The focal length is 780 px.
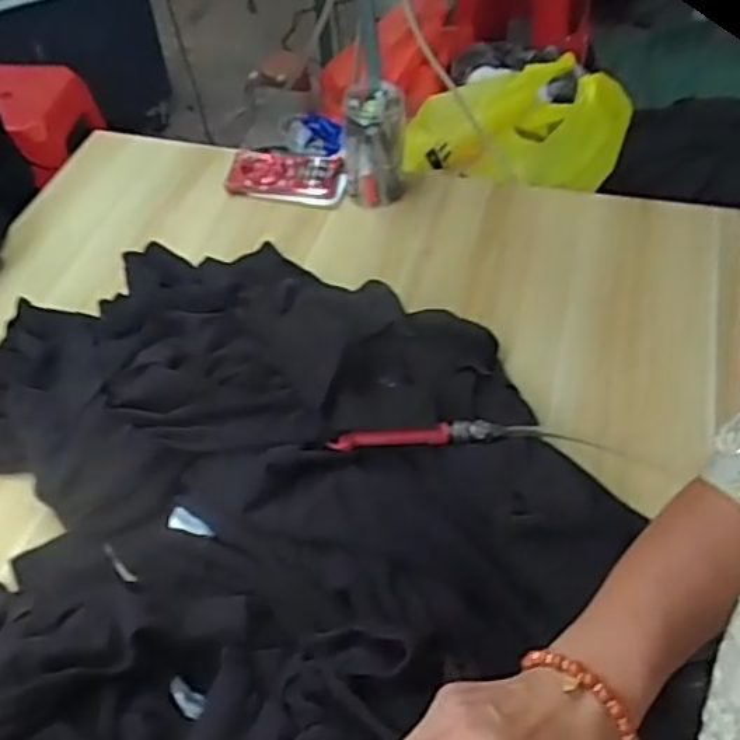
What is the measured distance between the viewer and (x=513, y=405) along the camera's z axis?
2.455 feet

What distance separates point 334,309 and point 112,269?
0.414 m

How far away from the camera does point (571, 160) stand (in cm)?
100.4

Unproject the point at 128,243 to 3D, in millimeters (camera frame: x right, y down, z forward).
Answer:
(-322, -169, 1042)

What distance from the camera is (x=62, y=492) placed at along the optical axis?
782mm

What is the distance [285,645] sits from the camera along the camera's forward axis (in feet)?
2.204

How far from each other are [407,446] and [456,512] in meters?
0.083

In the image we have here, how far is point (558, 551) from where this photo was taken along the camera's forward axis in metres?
0.643

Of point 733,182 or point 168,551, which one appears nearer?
point 168,551

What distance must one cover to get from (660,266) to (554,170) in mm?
190

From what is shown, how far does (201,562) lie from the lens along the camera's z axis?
0.715 m

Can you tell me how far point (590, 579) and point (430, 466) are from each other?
168mm

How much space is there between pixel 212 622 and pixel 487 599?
0.230 metres

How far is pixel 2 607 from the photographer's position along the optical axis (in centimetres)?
69.9

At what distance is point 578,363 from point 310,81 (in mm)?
727

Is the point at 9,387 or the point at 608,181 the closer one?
the point at 9,387

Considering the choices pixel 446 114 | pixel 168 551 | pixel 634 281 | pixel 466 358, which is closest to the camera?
pixel 168 551

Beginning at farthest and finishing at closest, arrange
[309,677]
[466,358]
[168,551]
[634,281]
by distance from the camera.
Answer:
[634,281]
[466,358]
[168,551]
[309,677]

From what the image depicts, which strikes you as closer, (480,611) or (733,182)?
(480,611)

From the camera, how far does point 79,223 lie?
1.050m

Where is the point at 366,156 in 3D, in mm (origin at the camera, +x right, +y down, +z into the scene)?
(-4, -269, 983)

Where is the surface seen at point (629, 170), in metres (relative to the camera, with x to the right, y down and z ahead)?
(0.346, -0.266, 1.041)

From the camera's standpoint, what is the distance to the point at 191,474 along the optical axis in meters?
0.755
